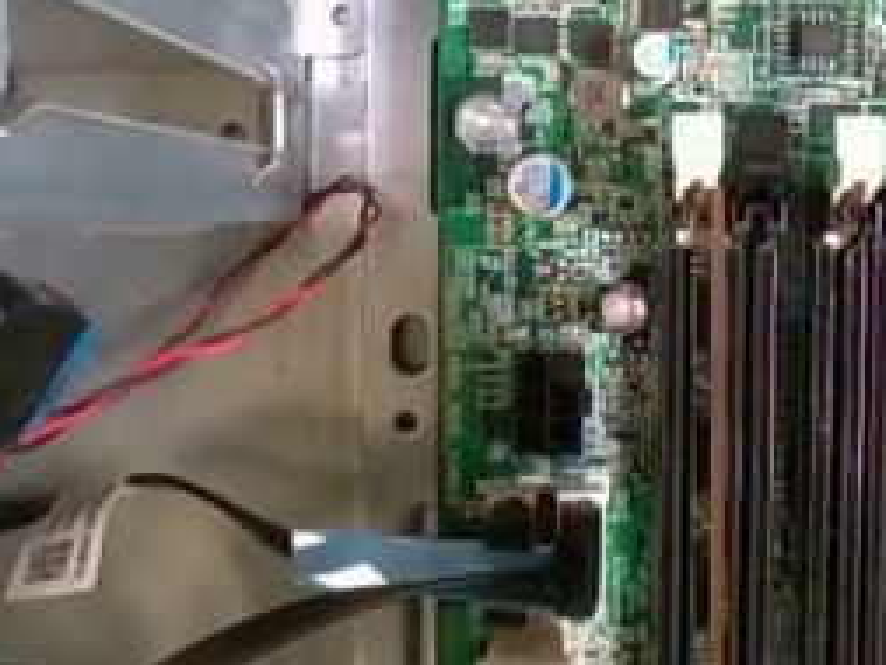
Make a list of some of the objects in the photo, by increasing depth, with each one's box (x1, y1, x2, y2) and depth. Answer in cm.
1. black square chip: [466, 7, 511, 49], 19.3 cm
2. black square chip: [511, 14, 560, 56], 19.3 cm
3. black square chip: [567, 18, 616, 66], 19.3 cm

